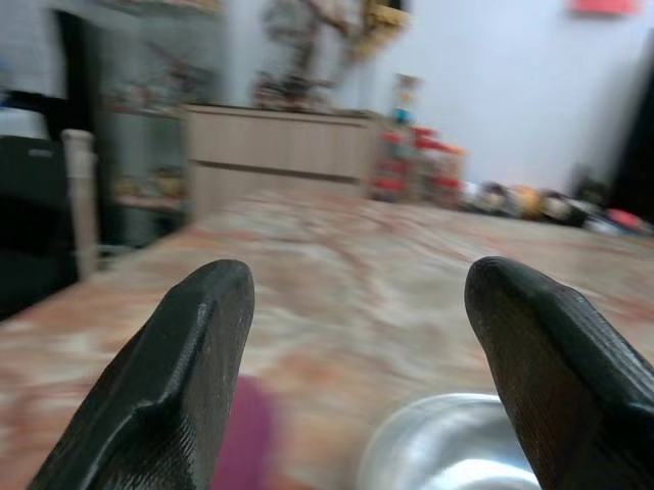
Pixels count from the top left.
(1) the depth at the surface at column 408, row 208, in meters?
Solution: 0.909 meters.
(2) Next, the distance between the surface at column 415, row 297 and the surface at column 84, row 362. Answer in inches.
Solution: 12.9 inches.
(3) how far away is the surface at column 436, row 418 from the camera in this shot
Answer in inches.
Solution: 9.1 inches.
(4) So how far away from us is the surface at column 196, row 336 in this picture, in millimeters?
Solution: 65 millimeters.
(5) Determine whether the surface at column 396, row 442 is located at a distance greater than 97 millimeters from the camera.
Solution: Yes.
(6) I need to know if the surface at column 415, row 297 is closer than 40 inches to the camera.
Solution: Yes.
